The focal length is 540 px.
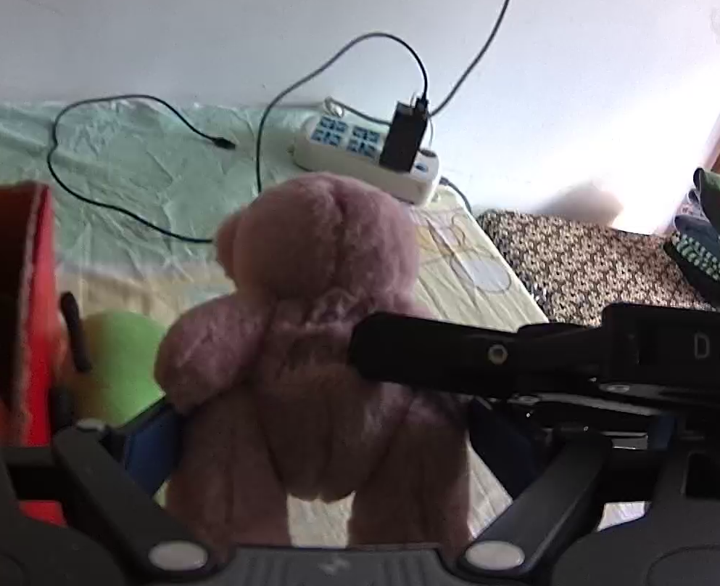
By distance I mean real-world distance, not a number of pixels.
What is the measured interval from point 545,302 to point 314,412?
69.4cm

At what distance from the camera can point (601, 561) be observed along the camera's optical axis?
5.8 centimetres

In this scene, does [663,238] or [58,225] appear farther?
[663,238]

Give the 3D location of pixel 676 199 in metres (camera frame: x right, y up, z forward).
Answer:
(0.789, 0.222, 1.162)

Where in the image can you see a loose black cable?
(224, 143)

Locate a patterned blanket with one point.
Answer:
[575,257]

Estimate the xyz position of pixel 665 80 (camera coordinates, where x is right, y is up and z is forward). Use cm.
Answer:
(61.2, 41.1, 88.5)

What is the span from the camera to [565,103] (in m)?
0.846

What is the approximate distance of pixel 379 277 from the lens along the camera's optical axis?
0.123 meters

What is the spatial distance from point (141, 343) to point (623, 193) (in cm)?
109.1

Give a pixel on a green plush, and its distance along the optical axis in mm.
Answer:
(119,359), 244 mm

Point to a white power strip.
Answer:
(357, 148)

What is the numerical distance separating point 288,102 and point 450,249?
0.316 meters

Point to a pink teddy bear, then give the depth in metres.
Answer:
(315, 337), 0.118 metres

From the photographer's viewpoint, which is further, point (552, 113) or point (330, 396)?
point (552, 113)

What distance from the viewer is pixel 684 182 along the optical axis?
3.716ft

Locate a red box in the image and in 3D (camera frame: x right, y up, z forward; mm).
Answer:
[35, 293], at (-134, -2, 195)

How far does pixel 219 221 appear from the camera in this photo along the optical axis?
1.543 ft

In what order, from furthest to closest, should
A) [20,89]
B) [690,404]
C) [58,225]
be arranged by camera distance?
[20,89]
[58,225]
[690,404]

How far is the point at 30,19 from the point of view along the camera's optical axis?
477mm

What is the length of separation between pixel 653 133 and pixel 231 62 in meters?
0.858

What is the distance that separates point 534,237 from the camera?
88.0 cm

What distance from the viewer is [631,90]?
2.870ft
